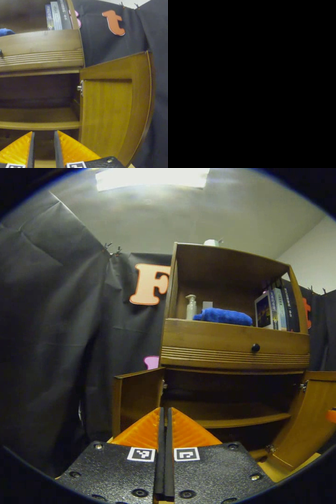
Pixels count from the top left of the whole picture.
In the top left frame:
distance camera to the inner shelf at (23,119) = 420 mm
the spot at pixel (99,161) camera depth = 72 mm
direct distance the inner shelf at (23,119)–the spot at pixel (126,46) = 886 mm
which farther the spot at pixel (133,87) or the spot at pixel (17,87) = the spot at pixel (17,87)
